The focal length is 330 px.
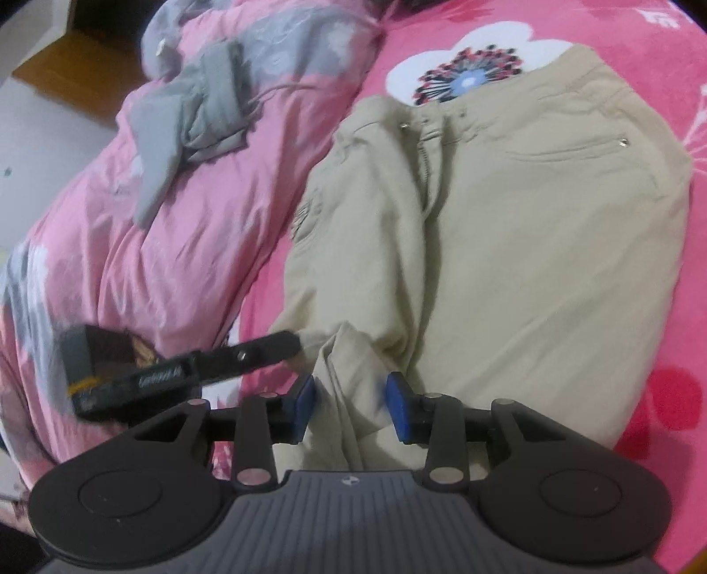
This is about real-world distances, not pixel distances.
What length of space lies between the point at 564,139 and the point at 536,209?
6.0 cm

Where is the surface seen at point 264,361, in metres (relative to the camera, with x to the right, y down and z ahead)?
(-0.057, 0.040, 0.207)

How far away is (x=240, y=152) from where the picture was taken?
376 millimetres

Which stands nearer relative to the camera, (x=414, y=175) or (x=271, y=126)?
(x=414, y=175)

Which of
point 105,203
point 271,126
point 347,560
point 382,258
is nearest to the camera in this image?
point 347,560

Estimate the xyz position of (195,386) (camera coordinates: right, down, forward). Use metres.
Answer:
(-0.094, 0.052, 0.177)

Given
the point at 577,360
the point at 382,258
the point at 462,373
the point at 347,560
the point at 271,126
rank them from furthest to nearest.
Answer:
the point at 271,126
the point at 382,258
the point at 462,373
the point at 577,360
the point at 347,560

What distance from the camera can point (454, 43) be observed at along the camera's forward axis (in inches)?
11.56

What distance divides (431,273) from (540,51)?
25.5 centimetres

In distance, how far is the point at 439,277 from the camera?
20.3cm

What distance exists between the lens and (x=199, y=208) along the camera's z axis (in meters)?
0.379

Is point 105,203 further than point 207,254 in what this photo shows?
Yes

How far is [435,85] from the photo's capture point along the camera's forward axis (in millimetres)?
291

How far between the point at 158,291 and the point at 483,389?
0.404 meters

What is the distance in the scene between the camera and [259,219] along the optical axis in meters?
0.372

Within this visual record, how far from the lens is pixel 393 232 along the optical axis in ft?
0.685

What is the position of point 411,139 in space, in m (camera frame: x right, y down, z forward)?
(0.049, -0.133, 0.245)

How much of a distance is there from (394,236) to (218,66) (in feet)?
1.284

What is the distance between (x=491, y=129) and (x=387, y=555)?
268mm

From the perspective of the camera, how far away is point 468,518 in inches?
1.81

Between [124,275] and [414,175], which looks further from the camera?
[124,275]

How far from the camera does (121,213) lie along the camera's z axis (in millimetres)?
442

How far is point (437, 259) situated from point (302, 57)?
354 mm
